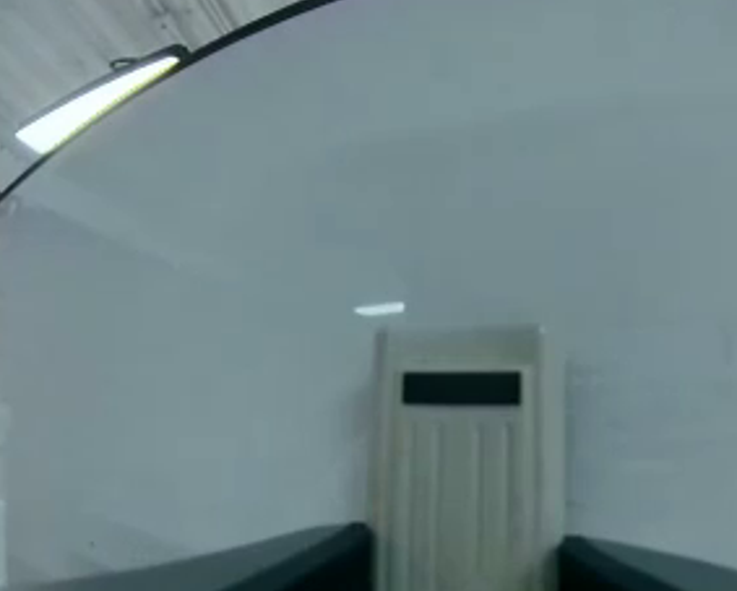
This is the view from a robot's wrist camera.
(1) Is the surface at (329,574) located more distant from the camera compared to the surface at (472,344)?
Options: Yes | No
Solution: No
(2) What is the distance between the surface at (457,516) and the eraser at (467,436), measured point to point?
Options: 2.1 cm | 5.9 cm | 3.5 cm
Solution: 2.1 cm
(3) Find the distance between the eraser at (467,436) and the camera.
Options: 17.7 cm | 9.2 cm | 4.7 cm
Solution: 9.2 cm
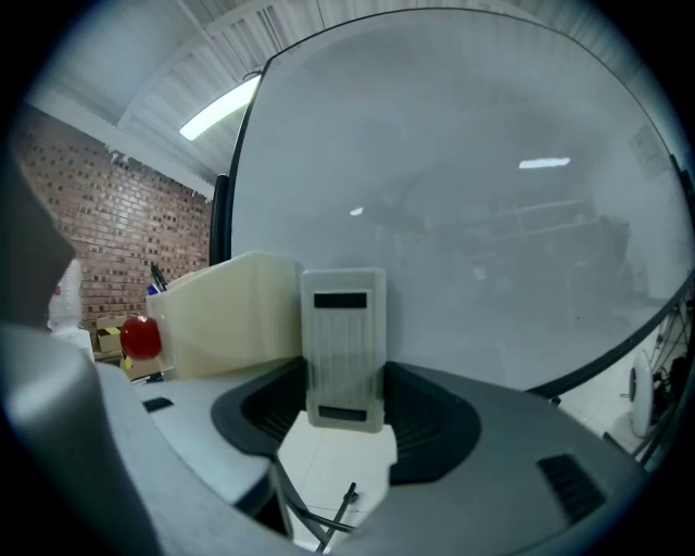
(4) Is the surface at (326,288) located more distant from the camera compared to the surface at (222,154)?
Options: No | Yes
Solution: No
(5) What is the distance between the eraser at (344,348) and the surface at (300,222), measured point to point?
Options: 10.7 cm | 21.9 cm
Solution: 10.7 cm
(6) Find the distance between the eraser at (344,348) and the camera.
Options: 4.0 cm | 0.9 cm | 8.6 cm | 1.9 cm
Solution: 8.6 cm
